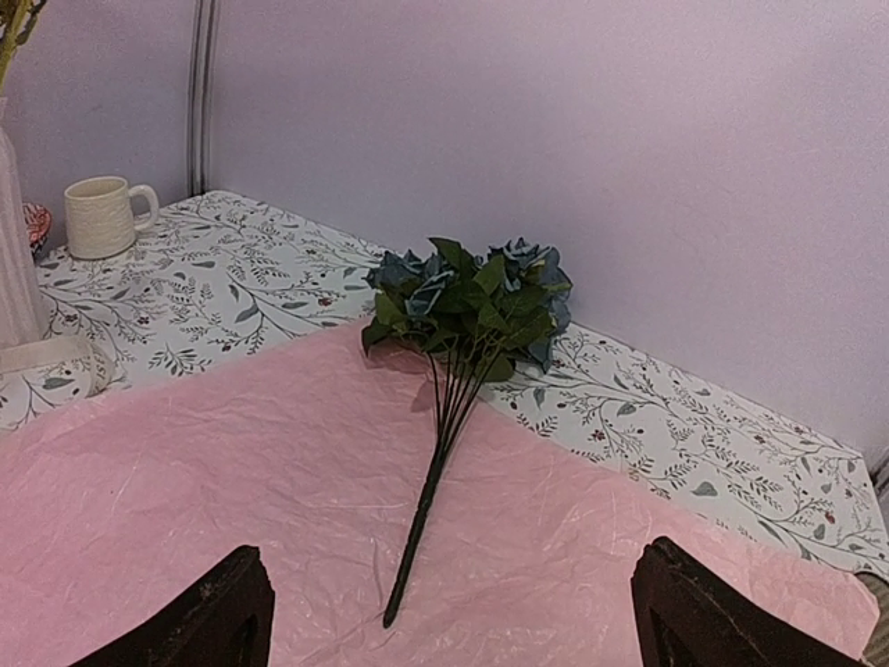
1. Which is closer to the hand's fingertips, the pink paper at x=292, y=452 or the green leaf at x=489, y=277?
pink paper
